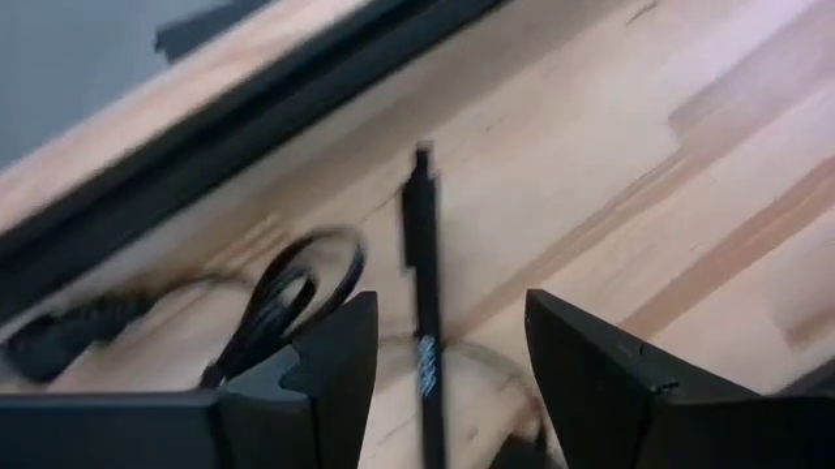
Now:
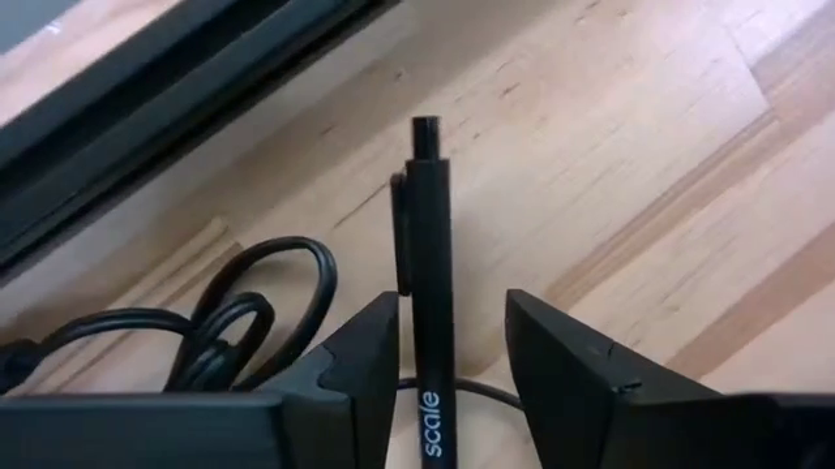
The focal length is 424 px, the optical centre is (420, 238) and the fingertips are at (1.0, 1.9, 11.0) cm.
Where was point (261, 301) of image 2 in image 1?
[309, 273]
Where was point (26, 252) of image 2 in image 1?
[139, 231]
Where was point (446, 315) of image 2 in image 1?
[433, 292]
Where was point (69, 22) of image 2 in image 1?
[180, 71]
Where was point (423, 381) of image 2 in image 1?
[420, 337]
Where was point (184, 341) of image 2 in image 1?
[250, 301]
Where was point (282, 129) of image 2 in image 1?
[327, 148]
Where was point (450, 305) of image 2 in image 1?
[436, 284]
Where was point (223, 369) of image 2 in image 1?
[277, 322]
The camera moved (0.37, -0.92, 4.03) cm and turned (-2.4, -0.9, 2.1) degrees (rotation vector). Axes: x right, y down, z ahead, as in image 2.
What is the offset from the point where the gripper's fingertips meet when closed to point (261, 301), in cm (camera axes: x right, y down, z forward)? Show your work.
Match in image 1: (309, 273)
Lens distortion: small
With the camera's turn undone = (309, 273) rotated by (2.4, 0.9, -2.1) degrees = (317, 259)
Shift in x = 317 - 261 = 56 px
Pixels from centre = 317 - 420 = -103 px
Depth = (focal length × move right - pixels from centre × move ahead) / shift = (424 × 0.37 - (-103) × 4.03) / 56 = (156.88 - (-415.09)) / 56 = 571.97 / 56 = 10.2 cm
Right of the camera = (x - centre x) × depth / focal length = (261 - 420) × 10.2 / 424 = -3.8 cm
Down from the camera = (y - centre y) × depth / focal length = (301 - 238) × 10.2 / 424 = 1.5 cm
Offset = (right, down, depth) - fingertips = (-3.8, 1.5, 10.2) - (1.0, 1.9, 11.0) = (-4.8, -0.4, -0.8) cm
Would closing now pinch that exact spot? maybe
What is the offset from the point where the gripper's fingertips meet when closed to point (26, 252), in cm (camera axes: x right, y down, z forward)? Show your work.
Match in image 1: (139, 231)
Lens distortion: small
With the camera's turn undone = (139, 231) rotated by (2.4, 0.9, -2.1) degrees = (148, 223)
Shift in x = 148 - 26 = 122 px
Pixels from centre = 148 - 420 = -272 px
Depth = (focal length × move right - pixels from centre × move ahead) / shift = (424 × 0.37 - (-272) × 4.03) / 122 = (156.88 - (-1096.16)) / 122 = 1253.04 / 122 = 10.3 cm
Right of the camera = (x - centre x) × depth / focal length = (26 - 420) × 10.3 / 424 = -9.6 cm
Down from the camera = (y - centre y) × depth / focal length = (252 - 238) × 10.3 / 424 = 0.3 cm
Offset = (right, down, depth) - fingertips = (-9.6, 0.3, 10.3) - (1.0, 1.9, 11.0) = (-10.6, -1.6, -0.7) cm
Would closing now pinch that exact spot? no
